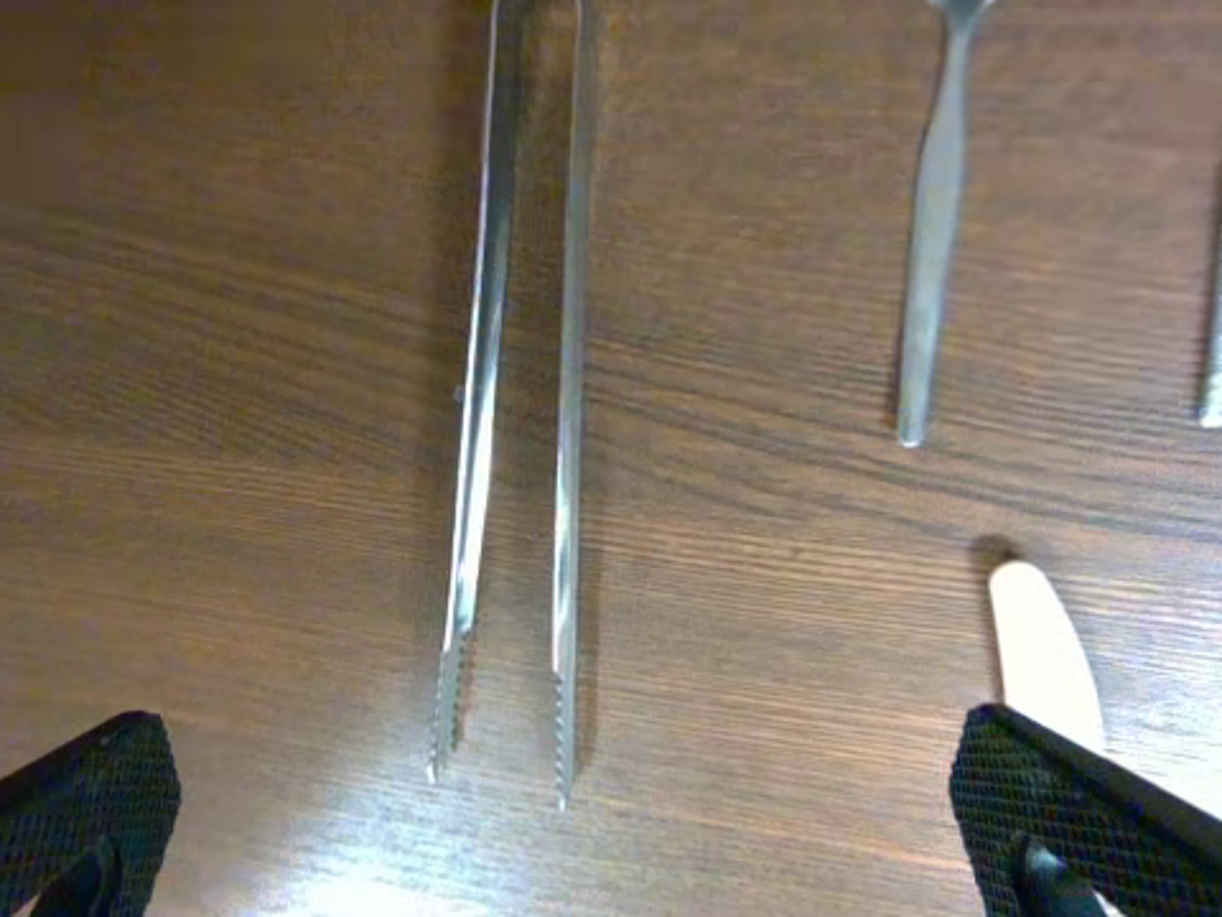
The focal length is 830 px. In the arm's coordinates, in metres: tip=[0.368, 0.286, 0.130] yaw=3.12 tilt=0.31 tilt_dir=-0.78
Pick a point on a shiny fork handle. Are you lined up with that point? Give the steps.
Shiny fork handle: pixel (938, 194)
Spot straight below the gripper: (681, 464)
Gap right in the picture ≈ 0.058 m
Gap up in the picture ≈ 0.070 m
Picture right, in the arm's axes = (cos(yaw), sin(yaw)) = (cos(3.12), sin(3.12)) = (-1.000, 0.022)
Picture up, in the arm's axes = (-sin(yaw), cos(yaw)) = (-0.022, -1.000)
Move = gap right * picture right + gap up * picture up = 0.058 * (-1.000, 0.022) + 0.070 * (-0.022, -1.000) = (-0.060, -0.069) m
New position = tip + move = (0.368, 0.286) + (-0.060, -0.069) = (0.308, 0.217) m
Length of the move = sqrt((-0.060)^2 + (-0.069)^2) = 0.091 m
Lined up (within 0.02 m)? 0.091 >= 0.02, so no
